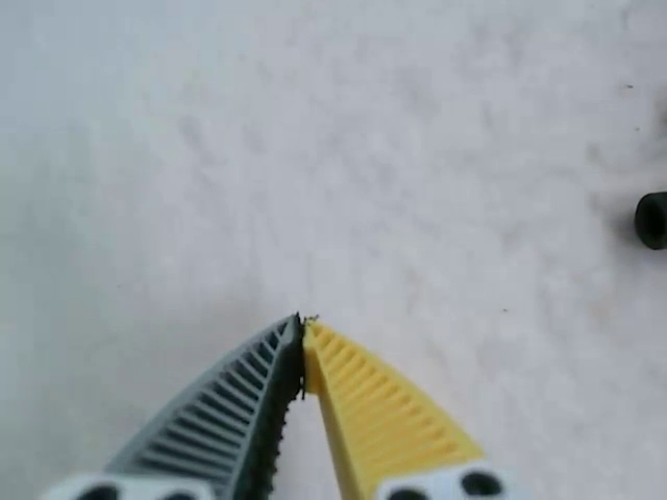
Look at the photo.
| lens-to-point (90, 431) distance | 156 millimetres. |
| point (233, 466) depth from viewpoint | 81 millimetres. |
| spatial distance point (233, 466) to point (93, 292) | 115 millimetres. |
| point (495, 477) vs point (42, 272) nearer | Point (495, 477). |
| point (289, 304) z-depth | 159 millimetres. |
